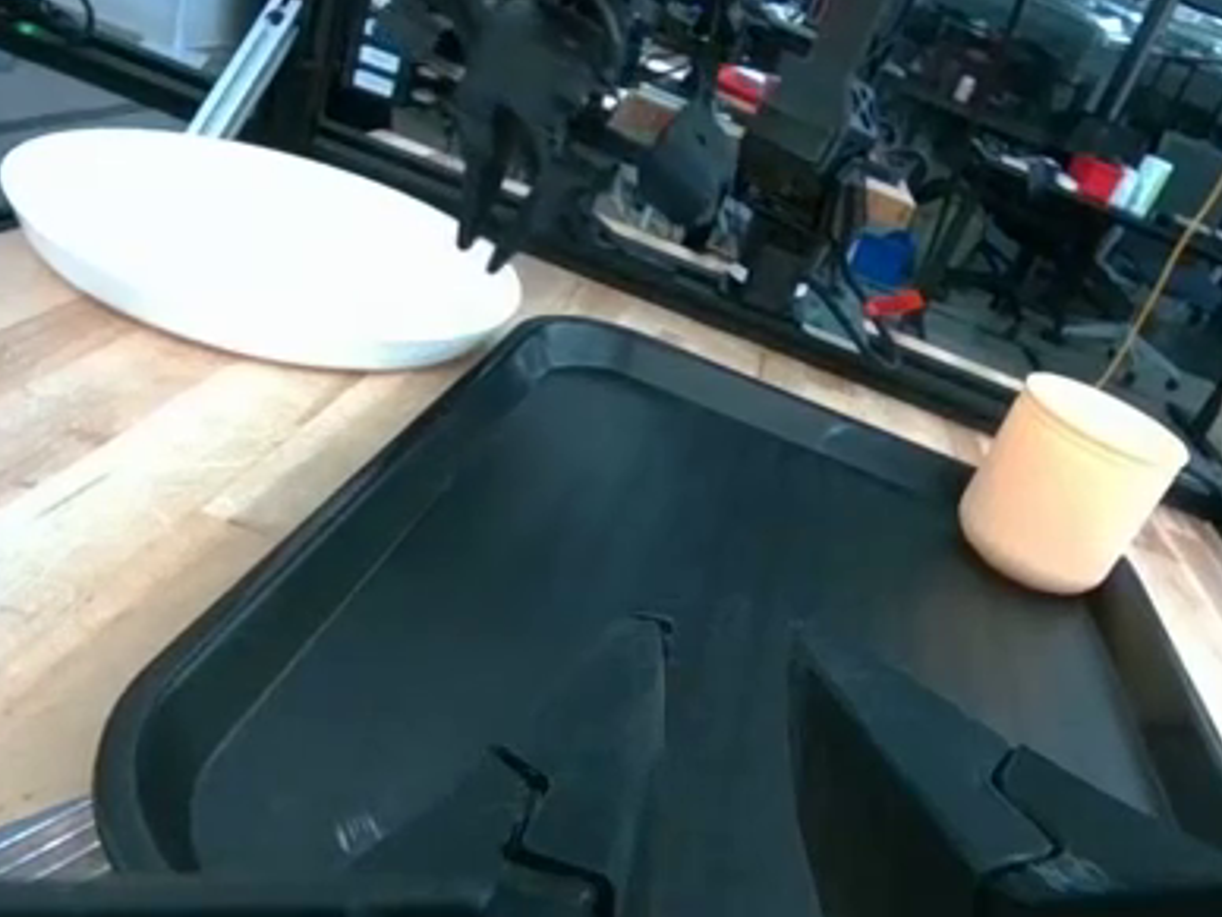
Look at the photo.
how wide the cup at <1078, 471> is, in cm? 8.1cm.
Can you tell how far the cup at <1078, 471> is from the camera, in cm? 49.4cm.
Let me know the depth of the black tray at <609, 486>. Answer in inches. 18.2in.
